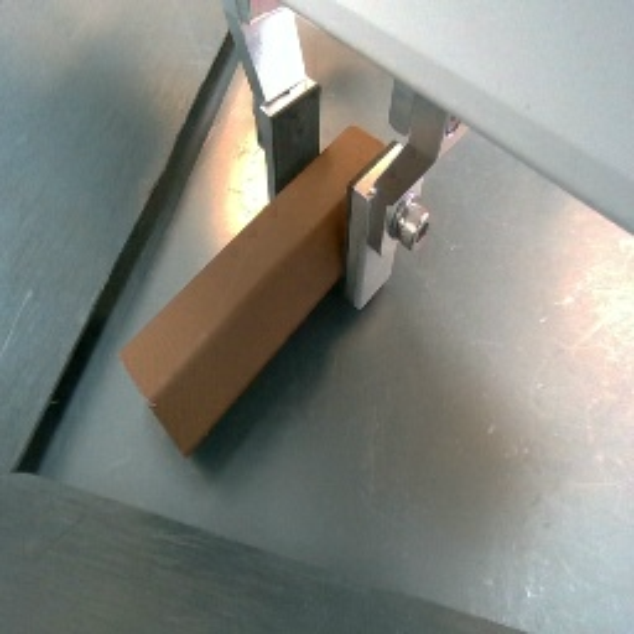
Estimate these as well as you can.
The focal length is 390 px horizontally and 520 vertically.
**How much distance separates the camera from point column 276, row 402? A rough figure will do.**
Close to 13 cm.

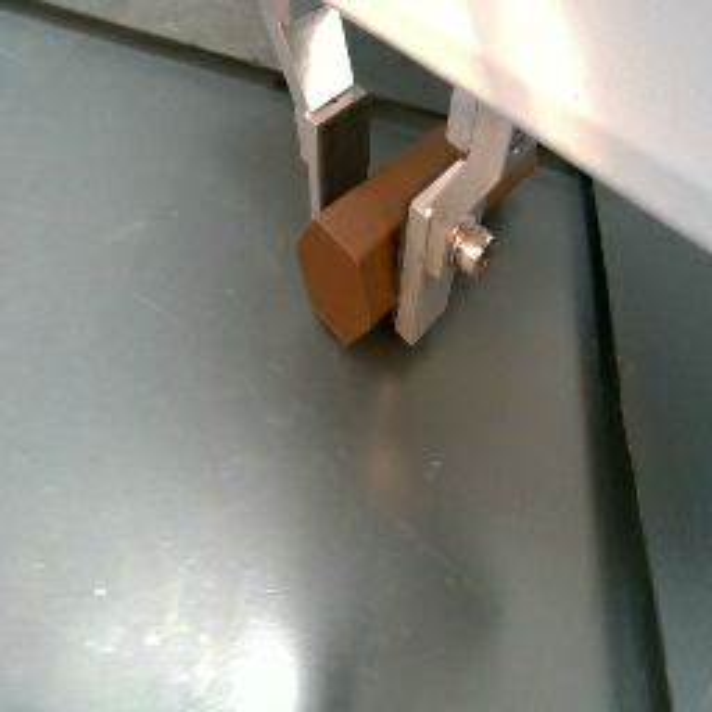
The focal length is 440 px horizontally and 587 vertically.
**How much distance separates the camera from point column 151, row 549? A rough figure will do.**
Close to 11 cm.

